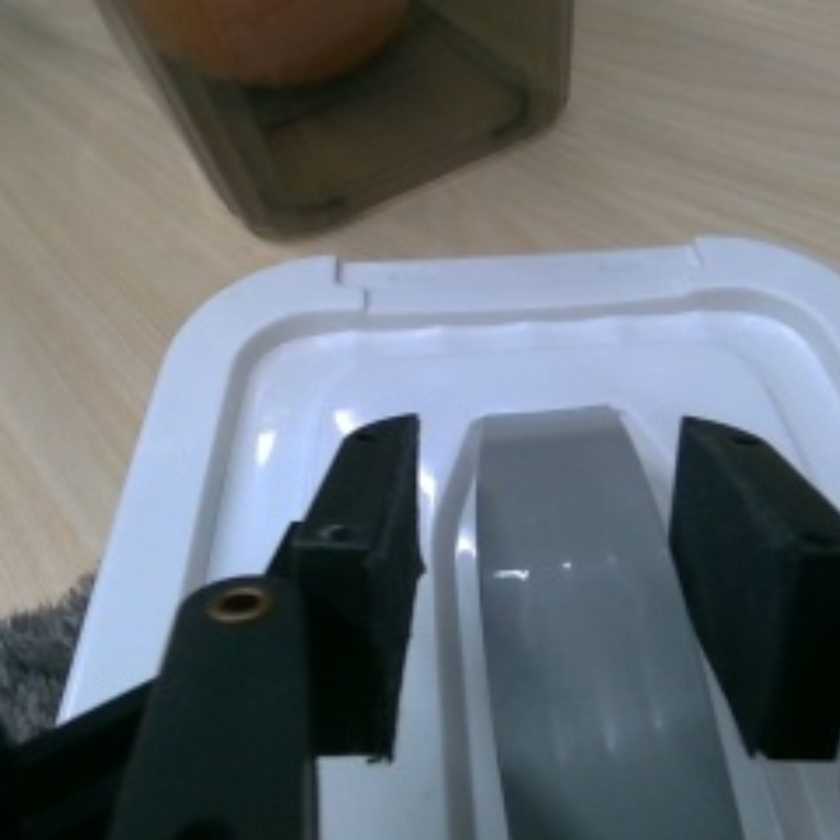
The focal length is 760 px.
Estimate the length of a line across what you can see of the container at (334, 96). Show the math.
True size ≈ 12.2 cm
Opposite edges: (176, 119), (551, 119)
Apparent size = 551 - 176 = 375 px
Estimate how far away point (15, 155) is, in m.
0.313
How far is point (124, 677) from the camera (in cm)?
12.0
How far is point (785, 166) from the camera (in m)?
0.238
